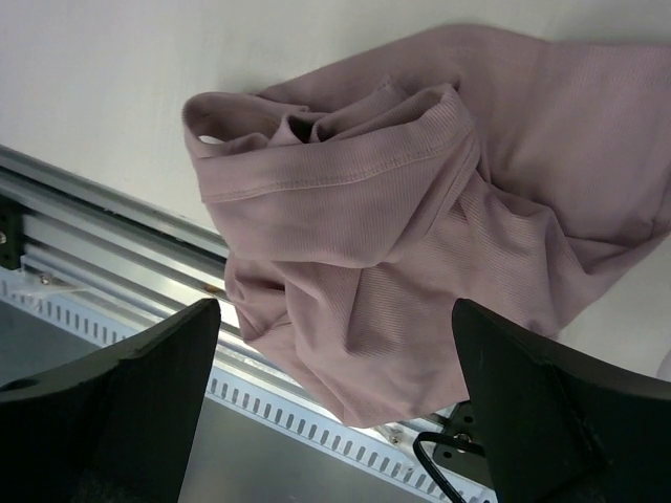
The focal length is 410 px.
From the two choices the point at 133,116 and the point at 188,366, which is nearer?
the point at 188,366

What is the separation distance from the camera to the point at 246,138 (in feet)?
0.80

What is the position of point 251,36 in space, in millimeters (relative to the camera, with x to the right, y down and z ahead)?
(-57, -141, 261)

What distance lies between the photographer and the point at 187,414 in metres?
0.12

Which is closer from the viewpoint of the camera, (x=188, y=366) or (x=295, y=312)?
(x=188, y=366)

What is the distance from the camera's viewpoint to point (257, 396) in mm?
367

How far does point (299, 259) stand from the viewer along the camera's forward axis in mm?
214

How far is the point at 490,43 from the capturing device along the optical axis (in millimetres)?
227

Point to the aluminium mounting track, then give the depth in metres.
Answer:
(85,224), 0.355 metres

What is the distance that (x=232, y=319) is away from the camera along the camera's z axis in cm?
34.5

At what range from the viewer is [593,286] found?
0.761 feet

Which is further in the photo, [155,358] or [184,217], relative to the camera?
[184,217]

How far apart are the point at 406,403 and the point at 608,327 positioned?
14.2cm

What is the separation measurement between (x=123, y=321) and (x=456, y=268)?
30.7 centimetres

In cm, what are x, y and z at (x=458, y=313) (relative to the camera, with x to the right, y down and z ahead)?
(4.2, 2.0, 14.5)

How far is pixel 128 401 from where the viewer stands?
86mm

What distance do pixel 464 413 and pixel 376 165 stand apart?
0.661ft

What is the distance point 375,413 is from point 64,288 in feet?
1.01
